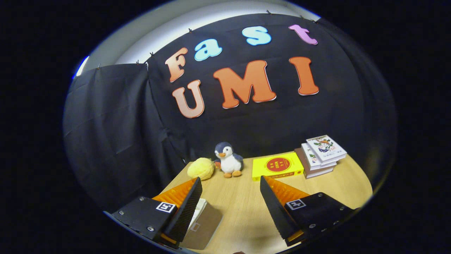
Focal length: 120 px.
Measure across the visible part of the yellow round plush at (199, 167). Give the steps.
Real size ≈ 14.6 cm
Endpoints: (189, 165), (214, 171)
Size in pixels = √((214 - 189)² + (171 - 165)²) = 26 px
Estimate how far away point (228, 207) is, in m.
0.386
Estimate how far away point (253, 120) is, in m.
0.736
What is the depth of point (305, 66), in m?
0.484
